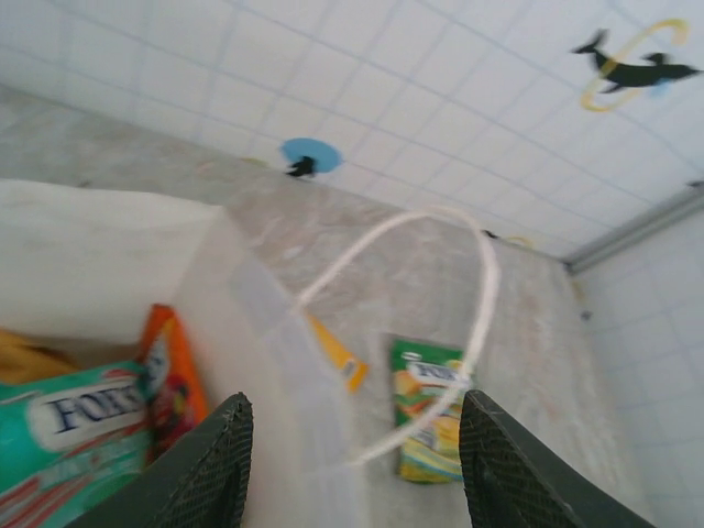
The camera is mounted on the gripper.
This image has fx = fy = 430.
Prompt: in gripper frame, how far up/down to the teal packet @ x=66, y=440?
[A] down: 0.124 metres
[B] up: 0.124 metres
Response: A

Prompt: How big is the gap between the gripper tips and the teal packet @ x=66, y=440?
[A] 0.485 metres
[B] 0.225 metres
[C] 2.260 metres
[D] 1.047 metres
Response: B

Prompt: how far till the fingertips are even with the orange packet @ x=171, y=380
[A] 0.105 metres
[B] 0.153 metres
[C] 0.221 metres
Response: B

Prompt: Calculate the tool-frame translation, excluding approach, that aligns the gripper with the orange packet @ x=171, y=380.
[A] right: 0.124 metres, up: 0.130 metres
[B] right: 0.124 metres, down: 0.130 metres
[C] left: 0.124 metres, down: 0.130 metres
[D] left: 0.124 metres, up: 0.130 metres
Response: C

